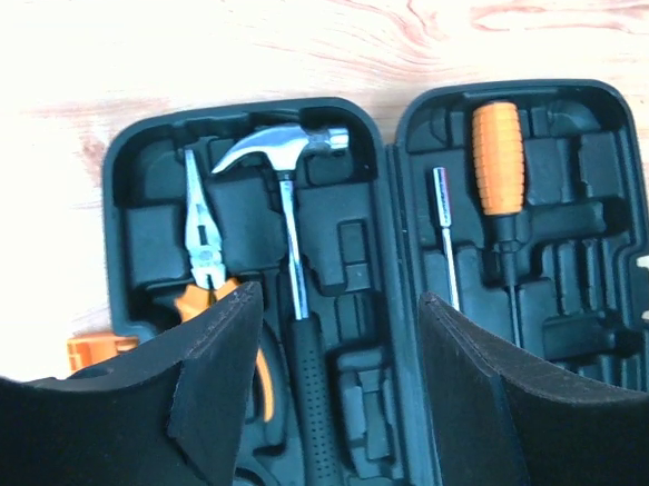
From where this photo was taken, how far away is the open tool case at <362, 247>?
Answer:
Approximately 23.6 centimetres.
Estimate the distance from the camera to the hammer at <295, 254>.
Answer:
The depth is 23.1 centimetres.
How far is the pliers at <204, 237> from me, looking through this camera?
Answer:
Somewhere near 22.8 centimetres.
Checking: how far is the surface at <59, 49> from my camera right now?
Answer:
Roughly 24.2 centimetres from the viewpoint.
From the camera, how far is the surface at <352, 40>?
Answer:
25.9 centimetres.
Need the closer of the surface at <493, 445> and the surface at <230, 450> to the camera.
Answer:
The nearer one is the surface at <493, 445>.
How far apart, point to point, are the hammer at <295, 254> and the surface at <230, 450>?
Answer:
Around 13.0 centimetres, point to point.
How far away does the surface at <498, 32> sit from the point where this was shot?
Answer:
The camera is 26.8 centimetres from the surface at <498, 32>.
